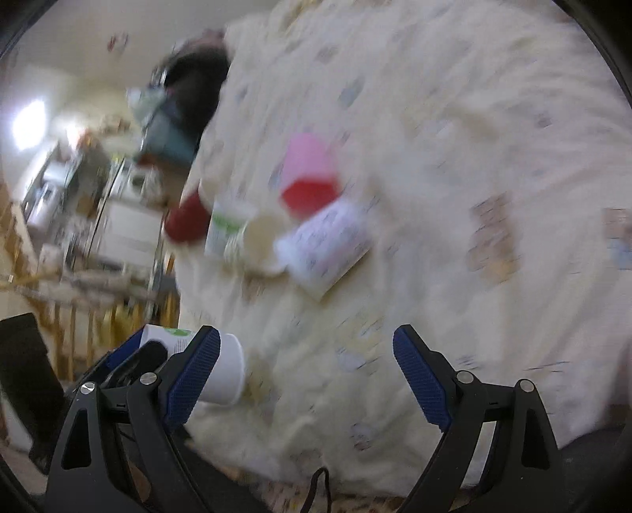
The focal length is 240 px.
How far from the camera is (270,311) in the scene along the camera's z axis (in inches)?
11.12

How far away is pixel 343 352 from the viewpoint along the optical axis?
20.9 centimetres

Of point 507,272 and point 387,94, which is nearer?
point 507,272

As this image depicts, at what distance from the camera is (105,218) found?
1.870 meters

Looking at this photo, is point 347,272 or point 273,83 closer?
point 347,272

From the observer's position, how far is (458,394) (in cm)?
6.2

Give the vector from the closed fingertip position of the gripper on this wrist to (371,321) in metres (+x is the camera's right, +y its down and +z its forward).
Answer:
(0.057, 0.015, 0.075)

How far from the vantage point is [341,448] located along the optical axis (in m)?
0.179

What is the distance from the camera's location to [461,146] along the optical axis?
6.96 inches

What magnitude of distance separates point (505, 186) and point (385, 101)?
0.597 feet

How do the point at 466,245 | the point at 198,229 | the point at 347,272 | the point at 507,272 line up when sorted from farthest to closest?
the point at 198,229 → the point at 347,272 → the point at 466,245 → the point at 507,272

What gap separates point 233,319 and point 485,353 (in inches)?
12.09

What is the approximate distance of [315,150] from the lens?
257 millimetres

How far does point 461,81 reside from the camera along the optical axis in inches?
6.81

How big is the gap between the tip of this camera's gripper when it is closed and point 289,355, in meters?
0.133

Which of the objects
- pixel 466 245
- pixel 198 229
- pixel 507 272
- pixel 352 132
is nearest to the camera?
pixel 507 272

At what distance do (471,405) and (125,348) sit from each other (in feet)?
0.794

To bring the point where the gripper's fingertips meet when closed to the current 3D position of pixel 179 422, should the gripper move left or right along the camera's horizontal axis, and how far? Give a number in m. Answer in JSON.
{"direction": "left", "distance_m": 0.044}

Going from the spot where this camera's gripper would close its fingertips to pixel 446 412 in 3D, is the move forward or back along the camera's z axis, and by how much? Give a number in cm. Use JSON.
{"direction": "back", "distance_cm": 7.3}

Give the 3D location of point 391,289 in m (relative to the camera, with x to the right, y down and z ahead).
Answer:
(0.074, 0.023, 0.202)

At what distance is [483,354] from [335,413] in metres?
0.139

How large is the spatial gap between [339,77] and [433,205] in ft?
0.917

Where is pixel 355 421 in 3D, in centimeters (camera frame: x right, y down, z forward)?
(4.4, 14.2, 18.0)

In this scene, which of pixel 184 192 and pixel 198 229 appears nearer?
pixel 198 229

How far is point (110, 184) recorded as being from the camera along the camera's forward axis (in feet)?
6.544

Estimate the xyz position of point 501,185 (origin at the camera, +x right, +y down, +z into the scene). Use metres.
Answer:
(0.163, -0.065, 0.147)

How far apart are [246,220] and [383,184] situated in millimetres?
183
